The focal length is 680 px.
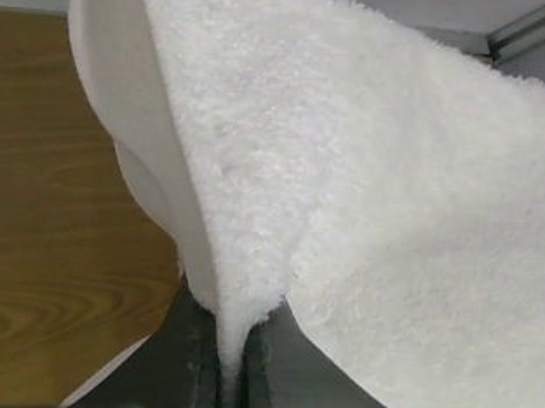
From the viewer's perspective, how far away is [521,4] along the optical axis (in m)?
0.67

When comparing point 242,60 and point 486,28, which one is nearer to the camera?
point 242,60

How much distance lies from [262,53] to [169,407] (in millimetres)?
98

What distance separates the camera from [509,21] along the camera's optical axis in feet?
2.31

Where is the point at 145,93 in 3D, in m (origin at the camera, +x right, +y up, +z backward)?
(-0.026, 0.022, -0.136)

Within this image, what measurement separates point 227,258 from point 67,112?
31.9 cm

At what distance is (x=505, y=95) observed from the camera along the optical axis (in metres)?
0.22

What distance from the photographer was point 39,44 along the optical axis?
404 mm

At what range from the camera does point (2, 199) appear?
366 mm

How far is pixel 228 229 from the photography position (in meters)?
0.12

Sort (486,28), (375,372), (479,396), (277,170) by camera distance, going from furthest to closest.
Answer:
(486,28) > (479,396) > (375,372) > (277,170)

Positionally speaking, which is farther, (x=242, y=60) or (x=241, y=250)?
(x=242, y=60)

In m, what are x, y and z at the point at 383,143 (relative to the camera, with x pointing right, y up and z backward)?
(0.029, 0.016, -0.182)

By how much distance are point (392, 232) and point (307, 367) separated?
0.10 metres

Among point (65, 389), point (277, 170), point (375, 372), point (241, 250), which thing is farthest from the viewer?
point (65, 389)

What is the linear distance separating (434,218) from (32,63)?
0.29 meters

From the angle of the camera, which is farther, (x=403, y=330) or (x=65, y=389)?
(x=65, y=389)

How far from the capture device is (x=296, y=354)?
0.10 meters

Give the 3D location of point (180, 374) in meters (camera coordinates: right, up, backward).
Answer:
(-0.012, -0.022, -0.089)

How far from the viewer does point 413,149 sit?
0.638 feet

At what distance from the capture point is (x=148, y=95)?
136 millimetres

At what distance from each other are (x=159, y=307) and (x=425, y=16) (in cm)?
39.0

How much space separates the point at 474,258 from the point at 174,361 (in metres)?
0.14
